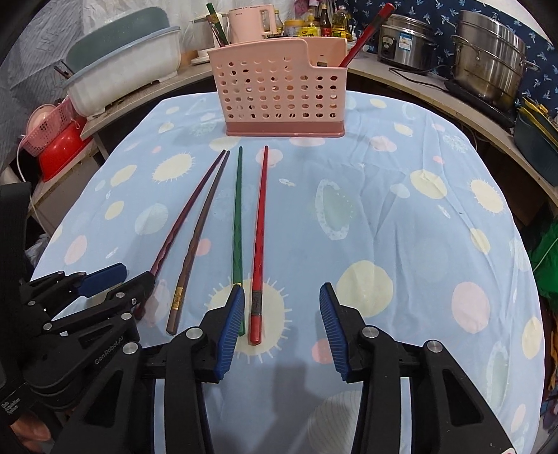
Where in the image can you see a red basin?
(62, 152)

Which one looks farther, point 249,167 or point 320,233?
point 249,167

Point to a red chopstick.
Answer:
(364, 33)

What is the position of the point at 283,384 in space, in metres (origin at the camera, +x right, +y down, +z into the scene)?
(0.003, 0.103, 0.121)

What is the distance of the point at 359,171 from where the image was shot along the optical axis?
0.790 feet

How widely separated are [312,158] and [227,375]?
24.3 cm

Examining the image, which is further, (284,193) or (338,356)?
(284,193)

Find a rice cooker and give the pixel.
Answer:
(406, 37)

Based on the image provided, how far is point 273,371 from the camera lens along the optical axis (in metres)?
0.13

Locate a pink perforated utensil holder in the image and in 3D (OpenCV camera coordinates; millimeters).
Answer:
[281, 91], at (3, -178, 254)

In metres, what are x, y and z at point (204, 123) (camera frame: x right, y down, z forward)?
(-0.137, -0.191, 0.365)

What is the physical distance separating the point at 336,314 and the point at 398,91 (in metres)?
0.67

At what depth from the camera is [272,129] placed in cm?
30.4

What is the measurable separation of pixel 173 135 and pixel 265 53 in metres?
0.23

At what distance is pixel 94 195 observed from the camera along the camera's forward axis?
271mm

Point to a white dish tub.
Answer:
(127, 66)

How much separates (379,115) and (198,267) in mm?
372

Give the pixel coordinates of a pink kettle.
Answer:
[253,20]

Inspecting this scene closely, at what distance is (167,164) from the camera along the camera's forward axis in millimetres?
292

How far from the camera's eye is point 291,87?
0.821 ft

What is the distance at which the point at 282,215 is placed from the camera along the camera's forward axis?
0.21 m

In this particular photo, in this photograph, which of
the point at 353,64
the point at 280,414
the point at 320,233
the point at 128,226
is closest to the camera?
the point at 280,414

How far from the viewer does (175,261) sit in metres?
0.19
